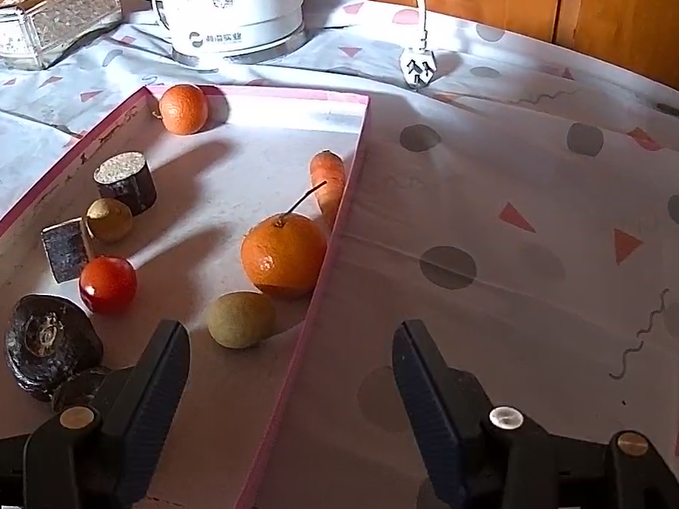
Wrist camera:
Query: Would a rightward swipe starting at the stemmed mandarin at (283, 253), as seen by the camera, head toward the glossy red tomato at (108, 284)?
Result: no
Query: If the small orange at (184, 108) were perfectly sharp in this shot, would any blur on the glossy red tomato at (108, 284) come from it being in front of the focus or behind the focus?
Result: in front of the focus
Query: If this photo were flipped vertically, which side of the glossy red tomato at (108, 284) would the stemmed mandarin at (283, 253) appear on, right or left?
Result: right
